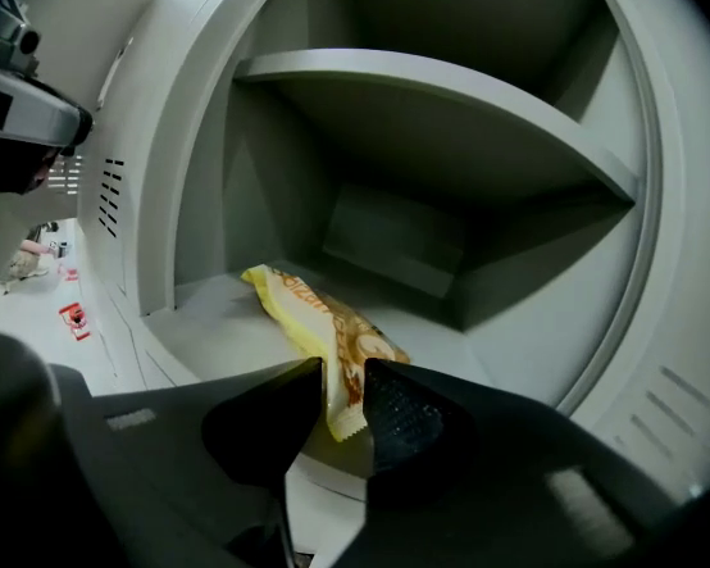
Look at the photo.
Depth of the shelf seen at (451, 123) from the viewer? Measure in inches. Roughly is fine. In camera coordinates, the shelf seen at (451, 123) has a depth of 4 in.
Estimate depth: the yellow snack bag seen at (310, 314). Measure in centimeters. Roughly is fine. The yellow snack bag seen at (310, 314) is at a depth of 12 cm.
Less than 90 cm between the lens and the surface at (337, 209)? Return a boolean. True
